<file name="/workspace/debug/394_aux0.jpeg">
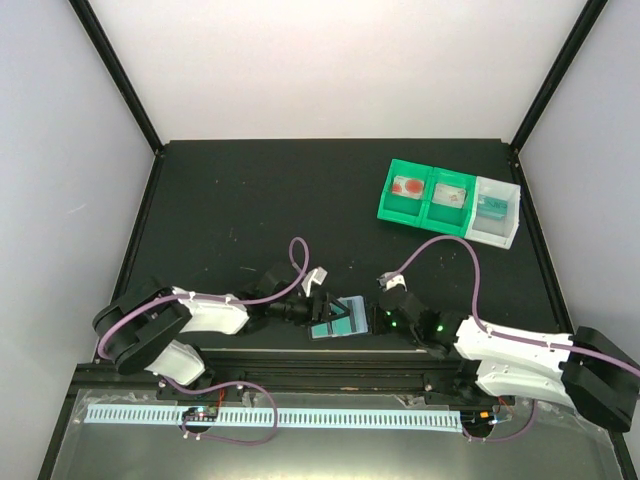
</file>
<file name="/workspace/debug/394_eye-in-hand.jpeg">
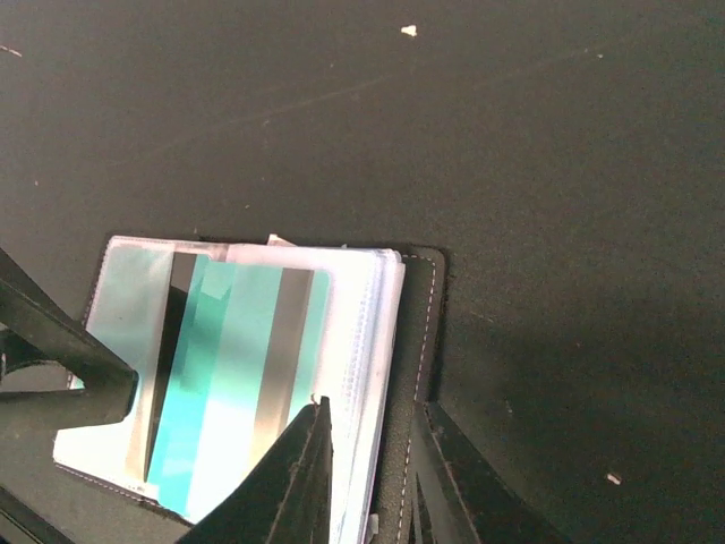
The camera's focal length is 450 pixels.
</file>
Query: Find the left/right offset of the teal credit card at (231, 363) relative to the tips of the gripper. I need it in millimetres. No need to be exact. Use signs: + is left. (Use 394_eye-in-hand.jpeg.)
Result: +46
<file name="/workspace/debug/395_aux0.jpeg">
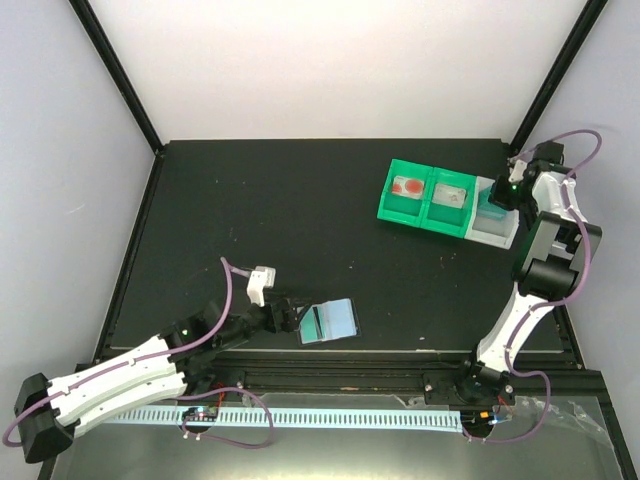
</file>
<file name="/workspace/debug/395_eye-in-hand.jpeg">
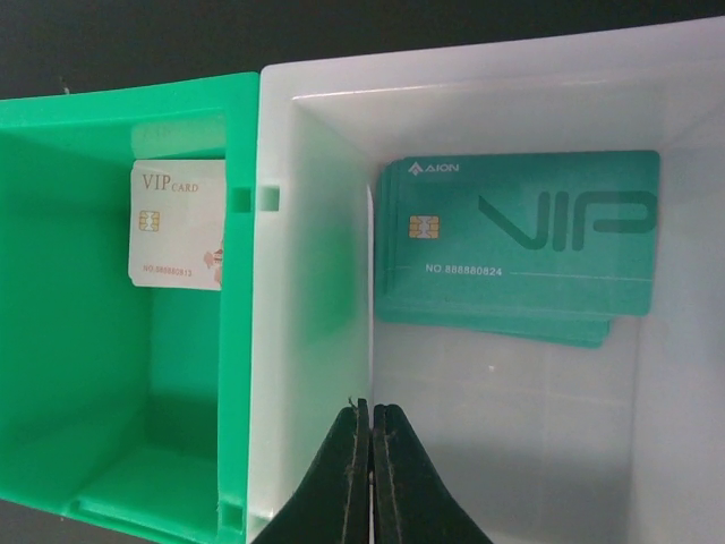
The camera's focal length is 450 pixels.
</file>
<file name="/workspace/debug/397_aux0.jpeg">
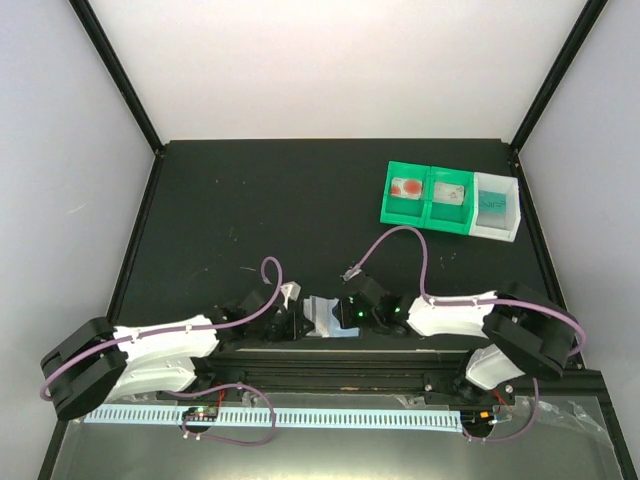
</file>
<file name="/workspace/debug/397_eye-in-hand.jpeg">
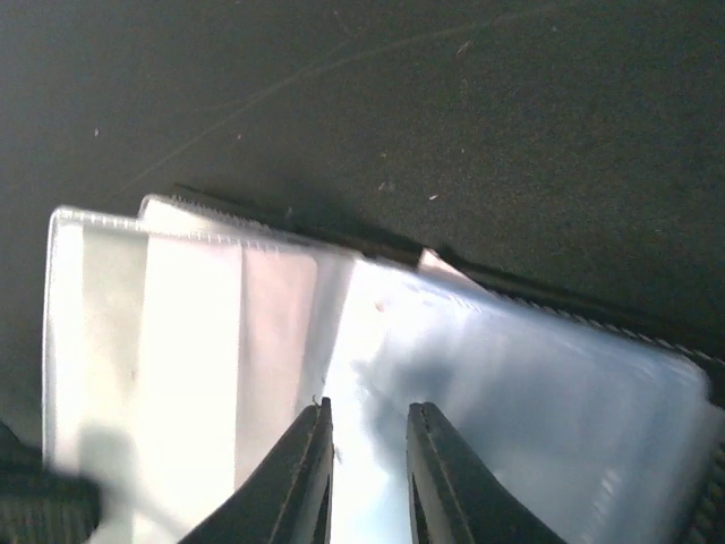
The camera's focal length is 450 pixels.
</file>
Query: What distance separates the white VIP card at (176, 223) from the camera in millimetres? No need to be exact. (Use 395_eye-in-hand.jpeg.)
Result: 193
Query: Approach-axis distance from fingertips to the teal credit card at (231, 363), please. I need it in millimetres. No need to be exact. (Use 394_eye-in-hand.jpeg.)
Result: 47
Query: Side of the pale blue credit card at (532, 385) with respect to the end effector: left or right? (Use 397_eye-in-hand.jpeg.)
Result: right
